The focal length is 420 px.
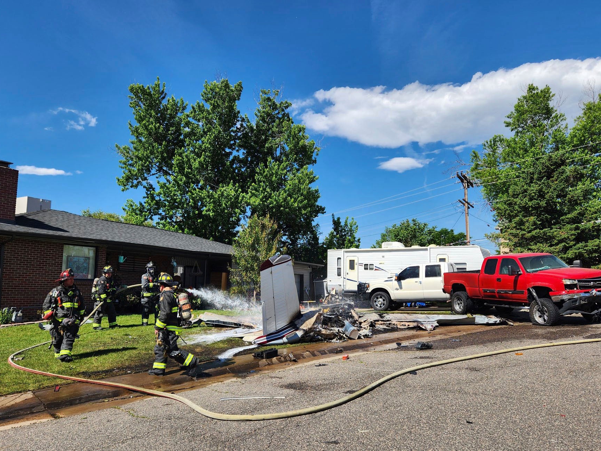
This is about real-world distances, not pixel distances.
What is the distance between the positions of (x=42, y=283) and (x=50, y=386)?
980 centimetres

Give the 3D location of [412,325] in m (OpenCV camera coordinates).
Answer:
(3.29, 2.93, 12.28)

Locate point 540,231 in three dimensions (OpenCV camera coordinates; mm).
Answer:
(13660, 356, 23870)

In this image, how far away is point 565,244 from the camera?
23136 mm

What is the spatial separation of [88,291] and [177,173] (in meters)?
16.9

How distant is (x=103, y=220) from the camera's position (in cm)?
2070

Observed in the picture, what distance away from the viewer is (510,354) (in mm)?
7327

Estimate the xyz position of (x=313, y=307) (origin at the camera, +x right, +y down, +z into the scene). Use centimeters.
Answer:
(63, 407, 2088)

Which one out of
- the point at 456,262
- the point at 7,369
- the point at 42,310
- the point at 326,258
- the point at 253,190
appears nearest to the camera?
the point at 7,369

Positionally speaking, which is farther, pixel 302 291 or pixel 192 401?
pixel 302 291

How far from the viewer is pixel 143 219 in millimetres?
33366

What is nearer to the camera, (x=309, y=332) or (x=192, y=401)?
(x=192, y=401)

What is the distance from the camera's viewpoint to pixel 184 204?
104ft

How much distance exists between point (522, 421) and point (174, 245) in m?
17.9

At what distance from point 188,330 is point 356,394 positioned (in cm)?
809

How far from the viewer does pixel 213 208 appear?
2982cm

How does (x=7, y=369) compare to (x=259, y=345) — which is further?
(x=259, y=345)

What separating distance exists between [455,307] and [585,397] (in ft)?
32.1

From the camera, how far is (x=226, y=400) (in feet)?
17.5

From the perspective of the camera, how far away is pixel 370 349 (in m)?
9.19

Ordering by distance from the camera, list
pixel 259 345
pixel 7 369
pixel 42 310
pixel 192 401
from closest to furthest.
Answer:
pixel 192 401 < pixel 7 369 < pixel 259 345 < pixel 42 310

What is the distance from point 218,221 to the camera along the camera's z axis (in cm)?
3035

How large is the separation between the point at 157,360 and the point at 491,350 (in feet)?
20.0
